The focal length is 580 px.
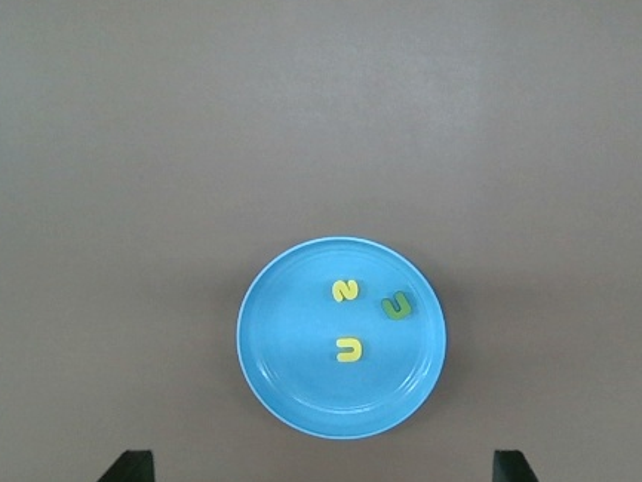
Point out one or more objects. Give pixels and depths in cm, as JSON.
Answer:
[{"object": "blue plate", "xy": [300, 372], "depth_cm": 56.9}]

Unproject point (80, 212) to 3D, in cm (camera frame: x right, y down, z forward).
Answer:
(-23.3, -2.7, 57.6)

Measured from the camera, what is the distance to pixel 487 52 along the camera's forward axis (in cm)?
51.7

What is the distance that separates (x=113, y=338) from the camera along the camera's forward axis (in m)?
0.590

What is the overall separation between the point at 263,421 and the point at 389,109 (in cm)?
33.4

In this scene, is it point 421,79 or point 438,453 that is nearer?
point 421,79

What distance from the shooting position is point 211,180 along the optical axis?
22.00 inches

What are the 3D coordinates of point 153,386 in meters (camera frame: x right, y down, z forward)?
(-0.168, 0.147, 0.592)

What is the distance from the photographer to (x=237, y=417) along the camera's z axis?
588 mm

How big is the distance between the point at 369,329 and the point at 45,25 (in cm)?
42.0

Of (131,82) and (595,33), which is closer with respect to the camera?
(595,33)

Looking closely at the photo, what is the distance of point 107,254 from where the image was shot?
579 mm

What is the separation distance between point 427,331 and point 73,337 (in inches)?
13.95

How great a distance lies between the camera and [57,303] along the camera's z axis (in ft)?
1.938

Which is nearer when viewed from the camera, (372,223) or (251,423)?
(372,223)

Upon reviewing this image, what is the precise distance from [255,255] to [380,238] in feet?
0.400

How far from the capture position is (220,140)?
55.3 centimetres

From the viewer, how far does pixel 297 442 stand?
0.585 meters
